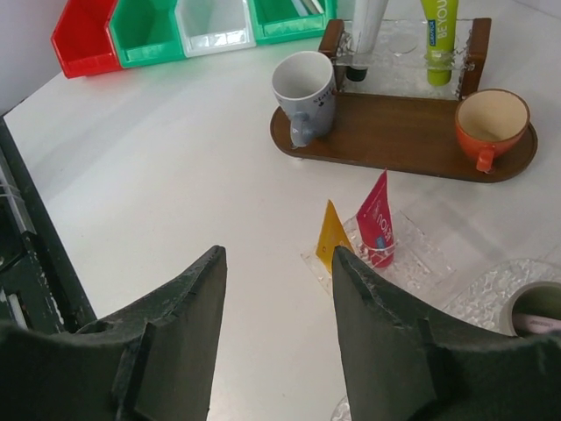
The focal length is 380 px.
Does the surface at x=121, y=290 fall at a range of less than 100 centimeters from the camera?

Yes

how far away is the surface at x=94, y=224 from the camera in this shot
I need it in centimetres.

~54.8 centimeters

How far from the surface at x=386, y=87 is the surface at x=121, y=290 (centimetres)?

~43.4 centimeters

Guess how far the surface at x=386, y=87 is from the lens. I need it in centimetres.

~49.5 centimeters

